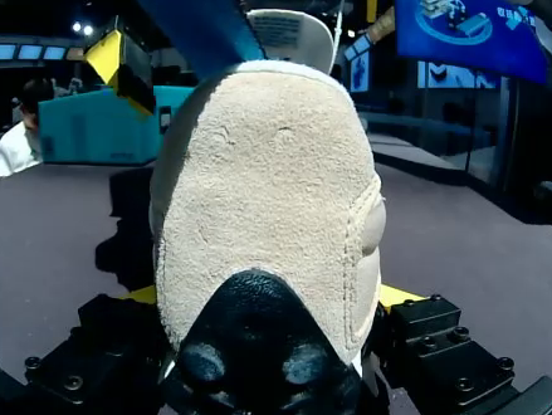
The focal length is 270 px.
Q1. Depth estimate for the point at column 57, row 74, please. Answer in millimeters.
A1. Approximately 3722 mm.

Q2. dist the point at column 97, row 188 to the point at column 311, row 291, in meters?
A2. Just about 0.359 m.

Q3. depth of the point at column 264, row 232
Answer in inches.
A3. I'd estimate 2.6 in.

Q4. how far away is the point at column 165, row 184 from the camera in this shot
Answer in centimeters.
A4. 6.9 cm, roughly.

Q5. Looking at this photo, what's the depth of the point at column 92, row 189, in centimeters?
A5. I'd say 30.7 cm.

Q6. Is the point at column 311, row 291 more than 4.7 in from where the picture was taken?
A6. no

